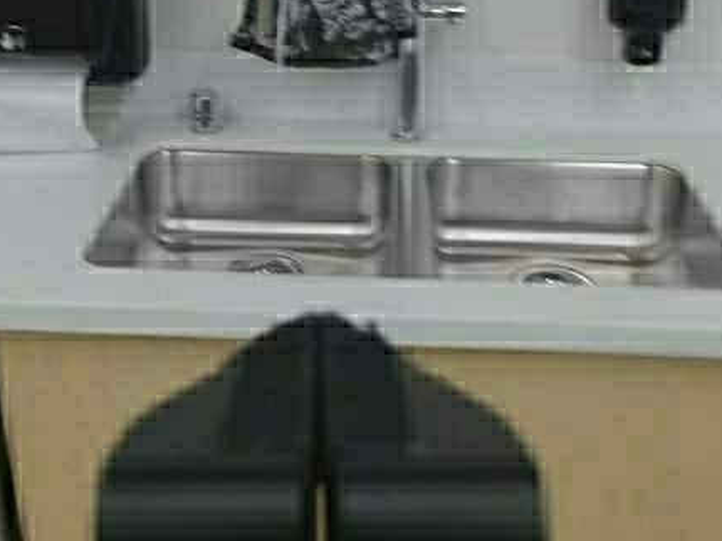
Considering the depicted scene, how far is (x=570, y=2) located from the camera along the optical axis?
148.7cm

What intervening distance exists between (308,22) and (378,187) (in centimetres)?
23.6

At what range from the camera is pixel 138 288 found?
1124 mm

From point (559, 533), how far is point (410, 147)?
55.3cm

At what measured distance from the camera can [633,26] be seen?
1.41 metres

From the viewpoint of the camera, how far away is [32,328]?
110.3cm

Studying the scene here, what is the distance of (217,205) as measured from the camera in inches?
59.67

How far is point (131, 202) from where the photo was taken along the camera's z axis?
54.58 inches

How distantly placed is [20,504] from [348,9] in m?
0.71

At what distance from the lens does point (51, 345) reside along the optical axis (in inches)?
44.66

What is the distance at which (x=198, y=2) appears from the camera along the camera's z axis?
1515 mm

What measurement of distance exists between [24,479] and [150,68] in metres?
0.61

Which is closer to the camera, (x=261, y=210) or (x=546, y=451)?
(x=546, y=451)

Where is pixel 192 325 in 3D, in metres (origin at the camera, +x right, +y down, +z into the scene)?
(-0.165, 0.053, 1.089)

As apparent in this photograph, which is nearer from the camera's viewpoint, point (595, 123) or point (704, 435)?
point (704, 435)

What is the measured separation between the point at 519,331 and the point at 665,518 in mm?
293

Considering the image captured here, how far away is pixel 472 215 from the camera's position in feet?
4.92

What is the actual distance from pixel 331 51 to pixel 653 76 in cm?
44.7

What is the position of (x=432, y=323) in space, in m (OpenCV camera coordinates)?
(0.069, 0.051, 1.080)

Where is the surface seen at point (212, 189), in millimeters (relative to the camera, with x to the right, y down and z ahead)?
(-200, -110, 1506)

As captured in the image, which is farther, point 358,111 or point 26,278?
point 358,111
